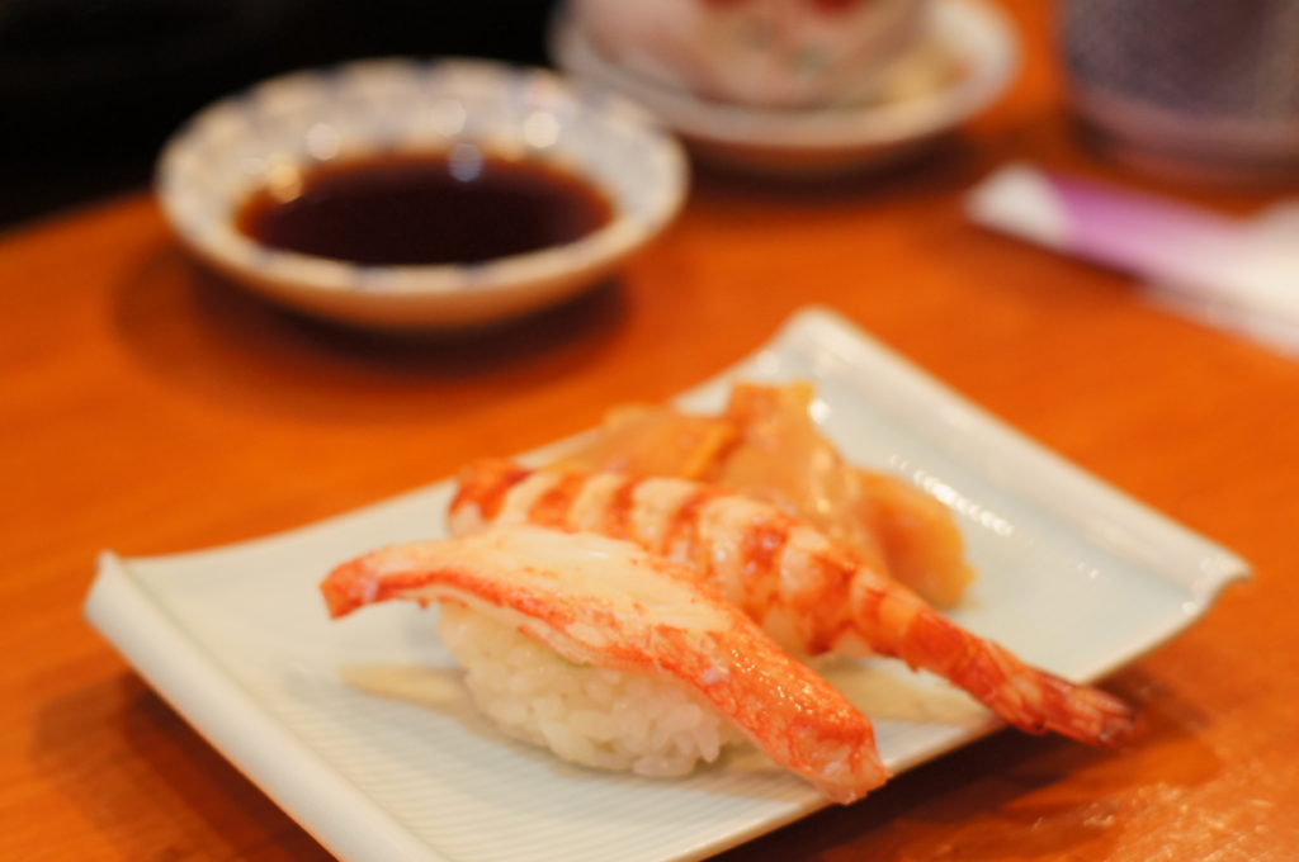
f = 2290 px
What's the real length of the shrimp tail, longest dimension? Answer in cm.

Around 3.8 cm.

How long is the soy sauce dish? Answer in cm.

Around 9.9 cm.

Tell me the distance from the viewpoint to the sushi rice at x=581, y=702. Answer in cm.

Around 28.6 cm.

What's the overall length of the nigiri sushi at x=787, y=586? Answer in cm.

Around 9.1 cm.

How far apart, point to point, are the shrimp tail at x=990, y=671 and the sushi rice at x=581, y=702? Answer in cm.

Around 5.1 cm.

